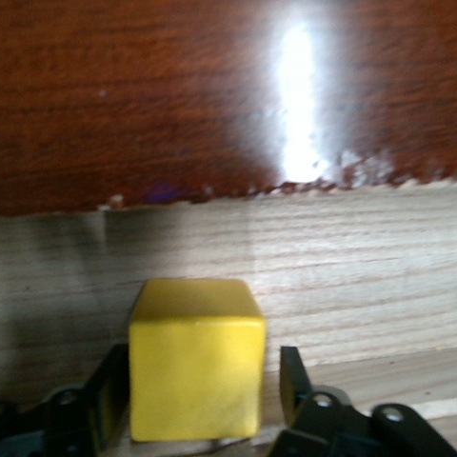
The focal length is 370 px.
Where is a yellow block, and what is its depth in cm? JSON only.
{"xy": [197, 330], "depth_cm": 13.0}
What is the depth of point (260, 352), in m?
0.133
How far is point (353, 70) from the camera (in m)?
0.087
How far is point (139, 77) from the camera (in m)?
0.082
